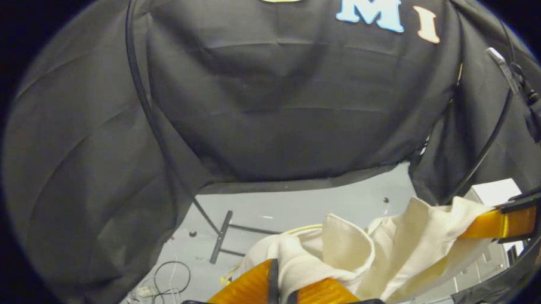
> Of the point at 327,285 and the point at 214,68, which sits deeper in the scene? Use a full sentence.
Between the point at 327,285 and the point at 214,68, the one lying at greater depth is the point at 214,68.
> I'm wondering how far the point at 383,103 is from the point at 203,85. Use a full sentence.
The distance from the point at 203,85 to the point at 383,103 is 486 mm.
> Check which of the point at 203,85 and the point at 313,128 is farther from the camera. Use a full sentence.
Depth comparison of the point at 203,85 and the point at 313,128: the farther is the point at 313,128.
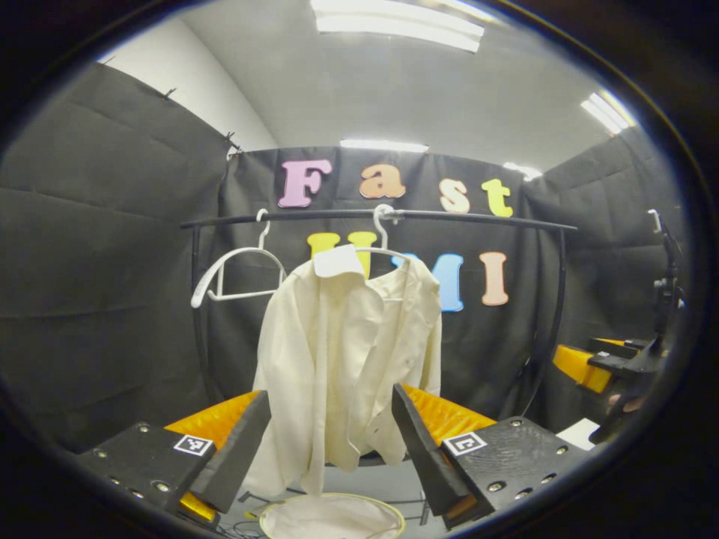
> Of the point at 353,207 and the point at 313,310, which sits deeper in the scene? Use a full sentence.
Between the point at 353,207 and the point at 313,310, the one lying at greater depth is the point at 353,207.
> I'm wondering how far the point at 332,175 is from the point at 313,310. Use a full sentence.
The distance from the point at 313,310 to the point at 332,175 is 1193 mm.
